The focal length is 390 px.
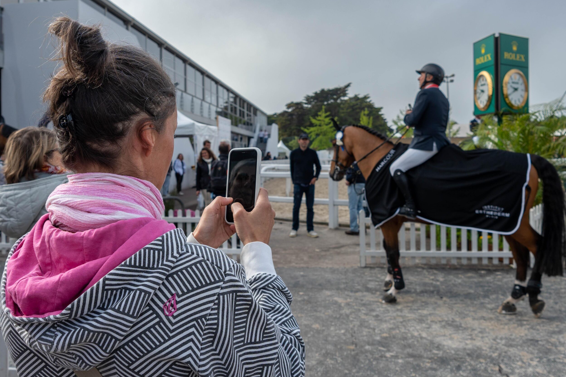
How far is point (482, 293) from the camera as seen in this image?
4.44 meters

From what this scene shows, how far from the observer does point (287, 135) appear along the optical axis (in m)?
71.8

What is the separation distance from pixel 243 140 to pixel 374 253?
42.2 metres

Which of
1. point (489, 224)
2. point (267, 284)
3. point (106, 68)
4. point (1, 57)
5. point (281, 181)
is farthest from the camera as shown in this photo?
point (281, 181)

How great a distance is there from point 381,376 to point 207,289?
8.20ft

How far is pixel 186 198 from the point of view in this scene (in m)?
14.5

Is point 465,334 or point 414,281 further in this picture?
point 414,281

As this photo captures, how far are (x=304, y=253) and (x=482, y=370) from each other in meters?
3.96

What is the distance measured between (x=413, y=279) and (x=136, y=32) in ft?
74.4

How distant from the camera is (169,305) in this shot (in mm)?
702

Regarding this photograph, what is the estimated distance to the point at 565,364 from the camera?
289 cm

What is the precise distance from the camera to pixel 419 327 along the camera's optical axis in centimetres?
356

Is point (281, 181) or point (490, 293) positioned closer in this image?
point (490, 293)

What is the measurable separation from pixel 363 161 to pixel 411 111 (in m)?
0.84

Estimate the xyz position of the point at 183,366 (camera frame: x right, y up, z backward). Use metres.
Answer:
(-0.18, -0.32, -0.72)

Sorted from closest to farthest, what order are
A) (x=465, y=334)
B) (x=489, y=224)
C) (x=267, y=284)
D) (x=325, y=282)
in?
(x=267, y=284) → (x=465, y=334) → (x=489, y=224) → (x=325, y=282)

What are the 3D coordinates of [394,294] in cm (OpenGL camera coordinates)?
(122, -116, -430)

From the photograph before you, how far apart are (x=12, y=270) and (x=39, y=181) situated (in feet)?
6.82

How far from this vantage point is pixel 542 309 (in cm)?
377

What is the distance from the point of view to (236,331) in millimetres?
753

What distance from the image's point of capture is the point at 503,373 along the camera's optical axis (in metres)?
2.80

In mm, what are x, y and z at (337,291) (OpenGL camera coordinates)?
(635, -1198, -4568)

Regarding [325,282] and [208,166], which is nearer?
[325,282]
